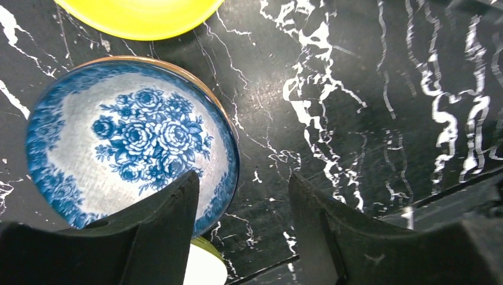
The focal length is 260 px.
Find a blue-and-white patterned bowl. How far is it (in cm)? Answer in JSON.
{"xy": [128, 127], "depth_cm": 18.0}
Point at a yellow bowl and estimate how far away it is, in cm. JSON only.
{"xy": [147, 20], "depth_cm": 15.1}
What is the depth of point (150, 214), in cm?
8.2
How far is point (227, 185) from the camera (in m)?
0.162
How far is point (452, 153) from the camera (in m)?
0.304
